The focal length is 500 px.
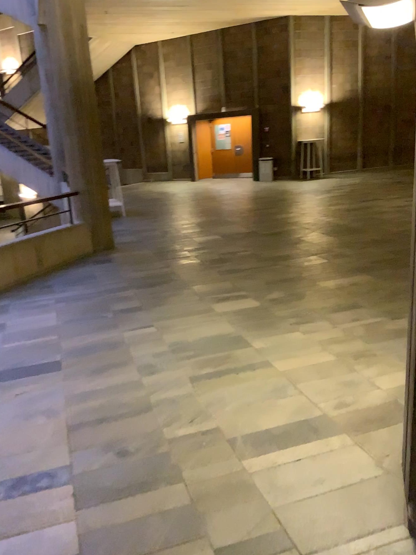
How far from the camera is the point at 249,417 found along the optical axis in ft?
9.46

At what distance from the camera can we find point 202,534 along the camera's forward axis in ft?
6.77

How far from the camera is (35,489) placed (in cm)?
239

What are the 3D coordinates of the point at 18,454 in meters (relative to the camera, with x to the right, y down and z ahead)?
(-1.00, 0.94, 2.66)

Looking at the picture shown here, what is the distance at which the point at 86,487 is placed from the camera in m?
2.37

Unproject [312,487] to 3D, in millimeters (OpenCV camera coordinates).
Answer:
(473, 949, 2285)

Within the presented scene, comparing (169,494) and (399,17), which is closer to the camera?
(169,494)

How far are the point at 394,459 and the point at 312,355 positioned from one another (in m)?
1.21

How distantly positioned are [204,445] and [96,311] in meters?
2.46

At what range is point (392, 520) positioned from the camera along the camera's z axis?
6.82 ft

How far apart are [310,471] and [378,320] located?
81.1 inches

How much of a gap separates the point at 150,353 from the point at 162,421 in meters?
0.96

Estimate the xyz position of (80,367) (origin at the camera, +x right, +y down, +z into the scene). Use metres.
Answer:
(-0.93, 0.66, 3.64)

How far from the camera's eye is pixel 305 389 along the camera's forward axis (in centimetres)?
315

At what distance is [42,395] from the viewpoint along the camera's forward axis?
3264mm

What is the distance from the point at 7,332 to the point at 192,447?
8.19ft

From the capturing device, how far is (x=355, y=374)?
3281 millimetres

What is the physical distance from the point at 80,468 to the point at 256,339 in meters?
1.82

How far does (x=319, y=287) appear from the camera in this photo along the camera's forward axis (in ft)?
16.4
